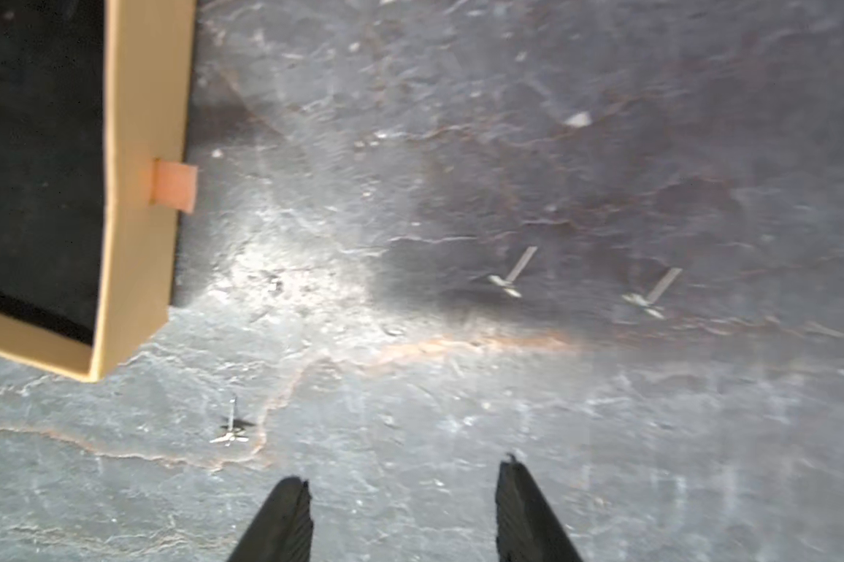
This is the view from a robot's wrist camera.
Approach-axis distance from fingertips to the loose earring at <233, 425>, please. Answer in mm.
about 52 mm
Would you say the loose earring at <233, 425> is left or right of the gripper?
left
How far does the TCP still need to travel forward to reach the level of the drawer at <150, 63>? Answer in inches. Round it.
about 2 in
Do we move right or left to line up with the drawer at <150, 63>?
left
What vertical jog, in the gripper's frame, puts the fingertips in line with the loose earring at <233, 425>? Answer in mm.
down 32 mm
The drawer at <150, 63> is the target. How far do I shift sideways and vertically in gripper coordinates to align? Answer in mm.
left 54 mm and up 72 mm
